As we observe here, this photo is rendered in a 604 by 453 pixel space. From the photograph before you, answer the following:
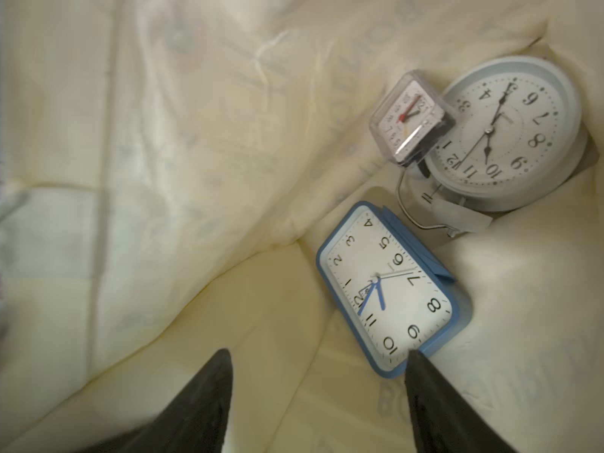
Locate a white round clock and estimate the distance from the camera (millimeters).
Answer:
[509, 129], 188 millimeters

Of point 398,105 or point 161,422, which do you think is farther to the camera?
point 398,105

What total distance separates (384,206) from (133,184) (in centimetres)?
21.5

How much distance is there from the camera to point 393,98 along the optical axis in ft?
0.721

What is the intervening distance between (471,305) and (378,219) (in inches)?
4.34

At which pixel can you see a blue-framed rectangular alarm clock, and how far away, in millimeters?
[386, 289], 241 millimeters

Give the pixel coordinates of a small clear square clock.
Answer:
[411,117]

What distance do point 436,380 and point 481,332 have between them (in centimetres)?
19.0

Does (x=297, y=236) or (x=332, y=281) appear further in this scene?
(x=297, y=236)

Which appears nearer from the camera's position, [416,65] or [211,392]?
[211,392]

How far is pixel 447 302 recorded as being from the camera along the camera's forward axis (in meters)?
0.201

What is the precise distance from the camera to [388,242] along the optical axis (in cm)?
24.7

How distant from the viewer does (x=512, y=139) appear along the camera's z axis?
186 millimetres

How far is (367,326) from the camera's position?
250mm

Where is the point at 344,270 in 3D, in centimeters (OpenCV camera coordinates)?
(4.8, 4.5, 28.2)

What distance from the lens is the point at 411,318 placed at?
220mm

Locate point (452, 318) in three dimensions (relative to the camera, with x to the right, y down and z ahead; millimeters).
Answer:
(121, 68, 195)

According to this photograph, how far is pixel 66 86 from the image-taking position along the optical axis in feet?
0.291

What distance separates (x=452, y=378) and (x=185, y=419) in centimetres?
24.6

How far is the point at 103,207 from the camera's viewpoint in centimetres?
10.9
